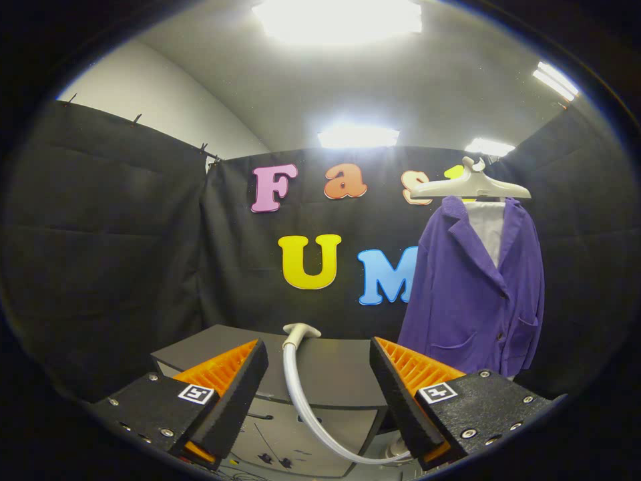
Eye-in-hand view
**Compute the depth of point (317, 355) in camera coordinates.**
~16.9 inches

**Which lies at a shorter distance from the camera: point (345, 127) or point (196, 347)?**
point (196, 347)

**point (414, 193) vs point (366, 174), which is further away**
point (366, 174)

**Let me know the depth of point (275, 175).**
~45.6 inches

